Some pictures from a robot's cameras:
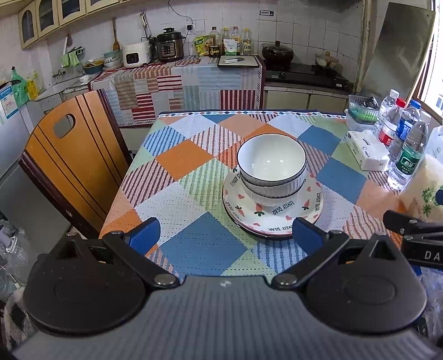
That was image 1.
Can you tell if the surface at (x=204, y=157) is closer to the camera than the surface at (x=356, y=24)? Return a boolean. true
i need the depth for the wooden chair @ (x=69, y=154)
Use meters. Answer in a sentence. From the viewpoint of this photo, the wooden chair @ (x=69, y=154) is 0.492m away.
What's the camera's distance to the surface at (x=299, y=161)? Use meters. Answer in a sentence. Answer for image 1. The depth of the surface at (x=299, y=161) is 0.333m.
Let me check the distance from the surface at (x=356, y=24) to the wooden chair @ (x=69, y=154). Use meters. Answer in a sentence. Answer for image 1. The real-world distance between the surface at (x=356, y=24) and the wooden chair @ (x=69, y=154) is approximately 2.009m.
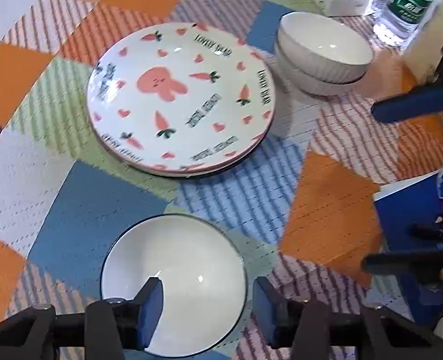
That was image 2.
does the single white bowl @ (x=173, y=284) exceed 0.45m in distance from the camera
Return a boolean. false
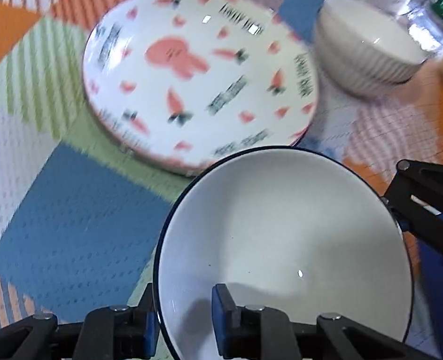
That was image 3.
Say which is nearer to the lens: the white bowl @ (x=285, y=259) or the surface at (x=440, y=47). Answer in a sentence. Of the white bowl @ (x=285, y=259) and the surface at (x=440, y=47), the camera is closer to the white bowl @ (x=285, y=259).
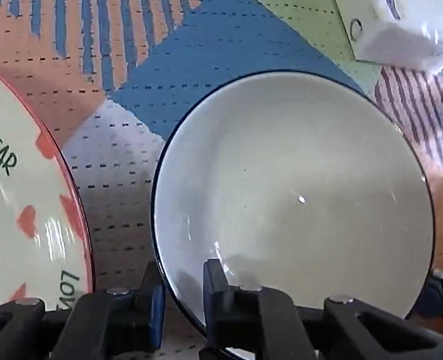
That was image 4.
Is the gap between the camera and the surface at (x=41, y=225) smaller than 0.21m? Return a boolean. true
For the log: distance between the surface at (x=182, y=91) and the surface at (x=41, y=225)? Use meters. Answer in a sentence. The surface at (x=182, y=91) and the surface at (x=41, y=225) sit about 0.111m from each other.
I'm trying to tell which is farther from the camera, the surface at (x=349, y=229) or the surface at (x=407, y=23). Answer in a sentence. Of the surface at (x=349, y=229) and the surface at (x=407, y=23), the one farther from the camera is the surface at (x=407, y=23).
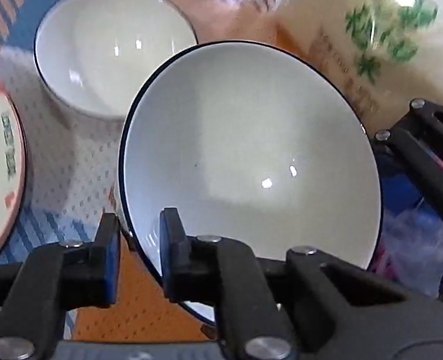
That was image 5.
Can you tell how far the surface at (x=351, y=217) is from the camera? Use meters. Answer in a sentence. The surface at (x=351, y=217) appears at a camera distance of 0.186m.
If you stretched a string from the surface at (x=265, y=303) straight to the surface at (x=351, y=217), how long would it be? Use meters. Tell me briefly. Straight-line distance, the surface at (x=265, y=303) to the surface at (x=351, y=217): 0.116m.
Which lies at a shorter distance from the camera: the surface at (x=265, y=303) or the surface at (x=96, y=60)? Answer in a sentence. Between the surface at (x=265, y=303) and the surface at (x=96, y=60), the one closer to the camera is the surface at (x=265, y=303).
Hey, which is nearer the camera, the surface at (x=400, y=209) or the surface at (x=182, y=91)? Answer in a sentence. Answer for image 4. Between the surface at (x=400, y=209) and the surface at (x=182, y=91), the one closer to the camera is the surface at (x=400, y=209).
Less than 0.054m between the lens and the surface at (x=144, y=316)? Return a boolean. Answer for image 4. false
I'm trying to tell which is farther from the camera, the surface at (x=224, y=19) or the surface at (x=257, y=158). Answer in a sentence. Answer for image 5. Looking at the surface at (x=224, y=19) and the surface at (x=257, y=158), the one further back is the surface at (x=224, y=19).
